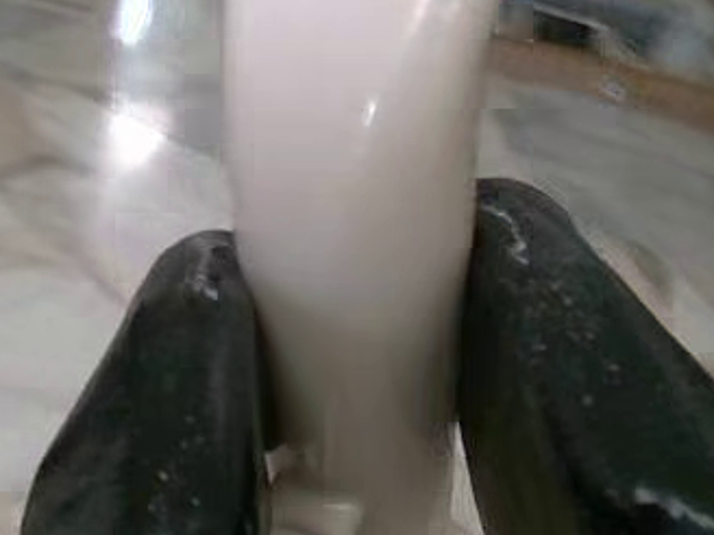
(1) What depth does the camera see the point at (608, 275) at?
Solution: Roughly 74 millimeters
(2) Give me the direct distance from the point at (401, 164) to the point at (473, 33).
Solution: Roughly 11 millimeters
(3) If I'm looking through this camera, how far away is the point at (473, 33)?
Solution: Roughly 69 millimeters
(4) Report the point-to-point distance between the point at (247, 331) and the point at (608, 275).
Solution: Roughly 30 millimeters
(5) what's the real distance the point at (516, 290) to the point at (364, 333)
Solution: Roughly 13 millimeters
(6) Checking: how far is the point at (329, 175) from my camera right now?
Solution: Roughly 70 millimeters
